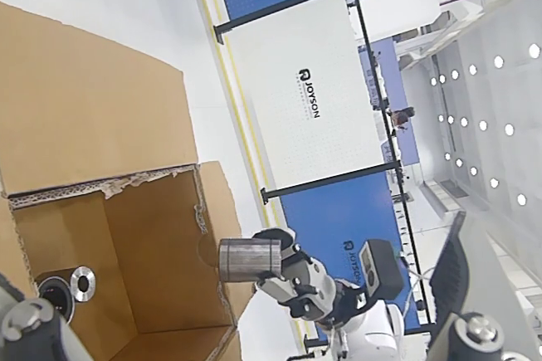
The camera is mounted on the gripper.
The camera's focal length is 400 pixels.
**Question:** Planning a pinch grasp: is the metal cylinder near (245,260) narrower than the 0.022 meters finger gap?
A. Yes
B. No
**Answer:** B

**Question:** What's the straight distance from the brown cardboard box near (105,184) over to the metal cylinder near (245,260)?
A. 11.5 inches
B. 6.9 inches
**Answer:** B

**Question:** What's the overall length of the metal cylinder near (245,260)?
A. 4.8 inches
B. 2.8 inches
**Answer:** B

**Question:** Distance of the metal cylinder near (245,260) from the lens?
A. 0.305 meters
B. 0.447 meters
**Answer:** B

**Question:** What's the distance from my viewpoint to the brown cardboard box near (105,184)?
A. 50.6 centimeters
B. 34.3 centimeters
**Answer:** B

